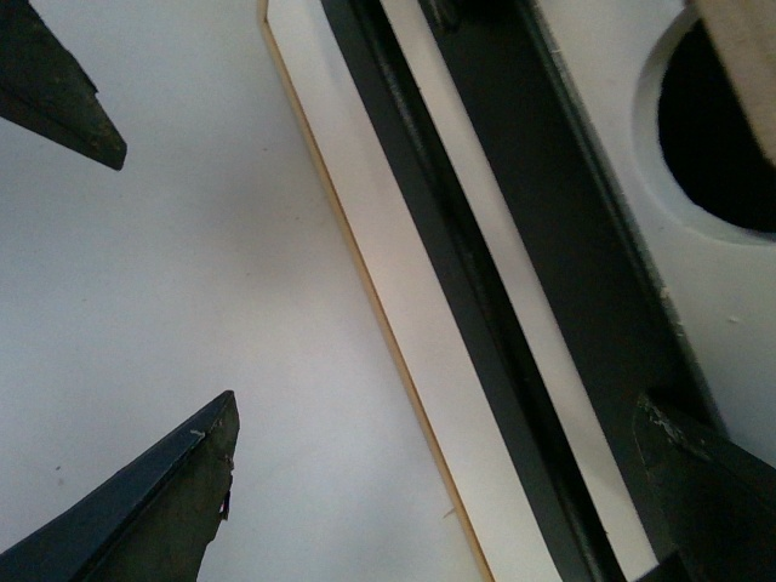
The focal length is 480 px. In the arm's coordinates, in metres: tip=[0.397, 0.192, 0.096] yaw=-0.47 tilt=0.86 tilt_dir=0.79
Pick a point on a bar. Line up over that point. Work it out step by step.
Bar: pixel (461, 279)
Spot straight below the gripper: (295, 422)
Gap right in the picture ≈ 0.001 m
Gap up in the picture ≈ 0.023 m
Picture right, in the arm's axes = (cos(yaw), sin(yaw)) = (cos(-0.47), sin(-0.47)) = (0.892, -0.453)
Picture up, in the arm's axes = (-sin(yaw), cos(yaw)) = (0.453, 0.892)
Move = gap right * picture right + gap up * picture up = 0.001 * (0.892, -0.453) + 0.023 * (0.453, 0.892) = (0.011, 0.020) m
Goal = tip + move = (0.397, 0.192) + (0.011, 0.020) = (0.408, 0.212) m
Length of the move = sqrt(0.011^2 + 0.020^2) = 0.023 m
Lined up already (within 0.02 m)? 0.023 >= 0.02, so no
